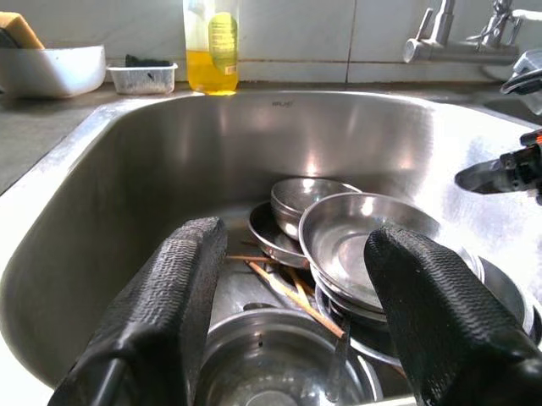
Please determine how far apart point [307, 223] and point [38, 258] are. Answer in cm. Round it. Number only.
25

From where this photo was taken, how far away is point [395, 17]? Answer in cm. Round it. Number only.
54

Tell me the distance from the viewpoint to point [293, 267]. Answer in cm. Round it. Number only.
44

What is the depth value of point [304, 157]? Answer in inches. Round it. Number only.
21

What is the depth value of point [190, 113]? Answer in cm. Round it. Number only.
45

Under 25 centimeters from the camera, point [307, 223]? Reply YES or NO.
NO

